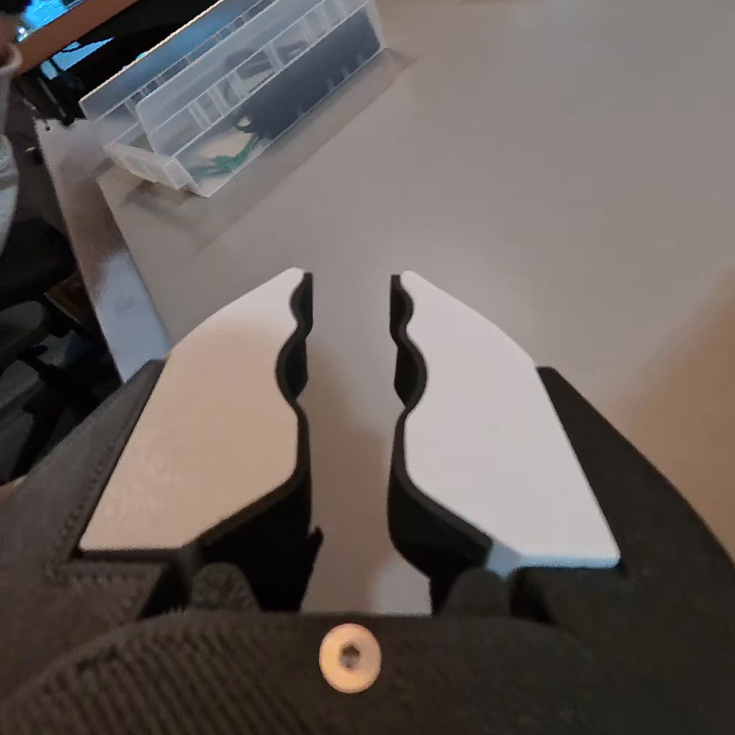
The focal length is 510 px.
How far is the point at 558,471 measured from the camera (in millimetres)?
79

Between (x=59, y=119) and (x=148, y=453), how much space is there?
85.7 centimetres

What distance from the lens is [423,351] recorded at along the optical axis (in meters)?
0.100

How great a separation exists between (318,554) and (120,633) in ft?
0.523

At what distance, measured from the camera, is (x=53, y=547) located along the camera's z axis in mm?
66

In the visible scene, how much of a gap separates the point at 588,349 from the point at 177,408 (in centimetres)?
17.5

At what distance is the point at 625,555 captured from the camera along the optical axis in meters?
0.069

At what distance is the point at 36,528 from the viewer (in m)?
0.068

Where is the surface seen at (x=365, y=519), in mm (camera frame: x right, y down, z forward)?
(-1, 57, 209)

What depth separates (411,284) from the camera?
0.120 metres

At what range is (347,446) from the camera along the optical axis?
23.2cm

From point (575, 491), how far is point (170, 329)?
32.5cm

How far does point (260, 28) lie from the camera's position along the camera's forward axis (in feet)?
1.365

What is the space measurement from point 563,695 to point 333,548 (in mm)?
162

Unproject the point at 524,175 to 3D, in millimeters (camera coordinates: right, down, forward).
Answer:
(93, -116, 293)

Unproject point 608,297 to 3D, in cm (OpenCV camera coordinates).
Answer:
(10.4, -3.2, 22.1)

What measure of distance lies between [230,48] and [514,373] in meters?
0.445

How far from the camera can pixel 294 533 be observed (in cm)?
7.8
